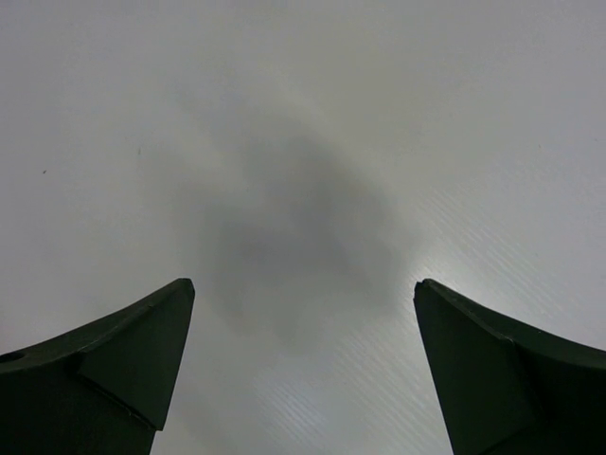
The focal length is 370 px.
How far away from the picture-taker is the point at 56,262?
32.6cm

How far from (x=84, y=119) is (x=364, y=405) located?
0.336m

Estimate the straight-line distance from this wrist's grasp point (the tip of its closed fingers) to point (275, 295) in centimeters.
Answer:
15.3

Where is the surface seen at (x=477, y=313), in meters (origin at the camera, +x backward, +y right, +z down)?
(-0.104, 0.047, 0.023)

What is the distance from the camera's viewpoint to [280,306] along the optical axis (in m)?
0.296

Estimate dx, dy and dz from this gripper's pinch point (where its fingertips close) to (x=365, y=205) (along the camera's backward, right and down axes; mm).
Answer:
(-139, 46, -42)

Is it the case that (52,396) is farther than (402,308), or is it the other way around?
(402,308)

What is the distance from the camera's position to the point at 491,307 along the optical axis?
0.273 m

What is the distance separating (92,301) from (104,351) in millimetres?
277

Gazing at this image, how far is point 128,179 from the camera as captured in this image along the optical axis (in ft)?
1.043

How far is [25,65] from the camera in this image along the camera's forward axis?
335 mm

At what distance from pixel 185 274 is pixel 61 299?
120 millimetres

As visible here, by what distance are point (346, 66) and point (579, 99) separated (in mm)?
172

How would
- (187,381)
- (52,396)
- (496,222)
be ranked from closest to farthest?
(52,396)
(496,222)
(187,381)

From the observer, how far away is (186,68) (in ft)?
1.026

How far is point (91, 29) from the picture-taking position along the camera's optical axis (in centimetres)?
32.7

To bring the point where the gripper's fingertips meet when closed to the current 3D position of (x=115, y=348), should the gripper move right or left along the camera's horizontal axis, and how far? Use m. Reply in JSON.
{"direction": "left", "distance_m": 0.044}

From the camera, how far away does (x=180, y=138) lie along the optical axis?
0.312 meters

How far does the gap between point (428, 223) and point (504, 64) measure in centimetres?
13.1

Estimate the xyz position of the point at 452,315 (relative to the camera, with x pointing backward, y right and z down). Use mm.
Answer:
(-112, 43, 25)

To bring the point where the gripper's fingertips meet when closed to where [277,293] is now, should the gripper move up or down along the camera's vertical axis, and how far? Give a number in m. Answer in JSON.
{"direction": "down", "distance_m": 0.027}

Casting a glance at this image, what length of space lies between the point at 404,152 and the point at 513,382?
22.8 centimetres

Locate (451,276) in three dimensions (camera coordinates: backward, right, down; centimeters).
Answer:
(-27.8, 10.6, 3.3)

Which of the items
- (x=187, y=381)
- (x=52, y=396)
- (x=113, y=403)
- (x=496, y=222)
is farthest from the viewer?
(x=187, y=381)

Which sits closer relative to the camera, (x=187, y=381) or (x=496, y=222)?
(x=496, y=222)

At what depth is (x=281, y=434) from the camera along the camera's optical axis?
0.293 meters
